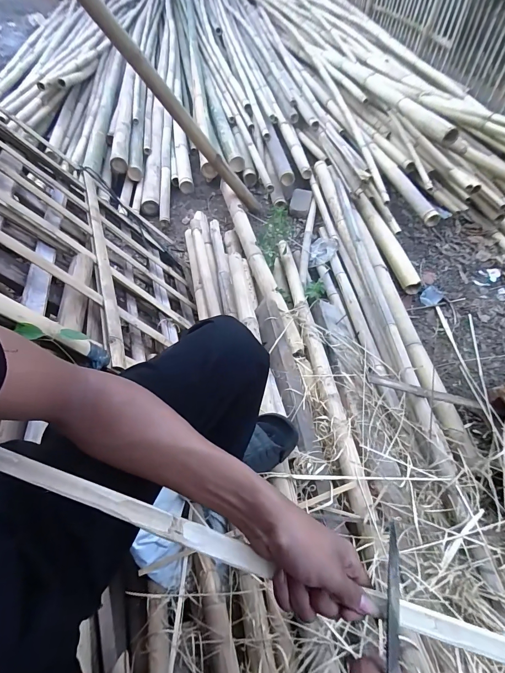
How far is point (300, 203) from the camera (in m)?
1.73
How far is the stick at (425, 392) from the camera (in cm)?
91.1
